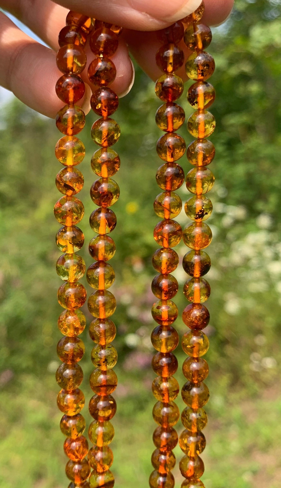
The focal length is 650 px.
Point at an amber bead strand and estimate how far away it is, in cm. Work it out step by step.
Position in the image: (196, 243)
Opposite edges: (193, 485), (200, 7)
Size in pixels = √((200 − 193)² + (485 − 7)²) = 478 px
Actual size ≈ 13.0 cm
Depth = focal length × actual size ÷ size in pixels = 650 × 13.0 ÷ 478 = 17.7 cm
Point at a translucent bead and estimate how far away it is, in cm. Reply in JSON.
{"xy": [69, 151], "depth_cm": 17.4}
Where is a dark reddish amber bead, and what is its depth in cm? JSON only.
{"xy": [70, 89], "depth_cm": 17.2}
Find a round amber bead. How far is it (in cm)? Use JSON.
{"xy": [105, 162], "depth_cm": 17.3}
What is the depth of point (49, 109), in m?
0.218
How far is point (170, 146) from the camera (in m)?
0.173
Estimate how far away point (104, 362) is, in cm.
17.8
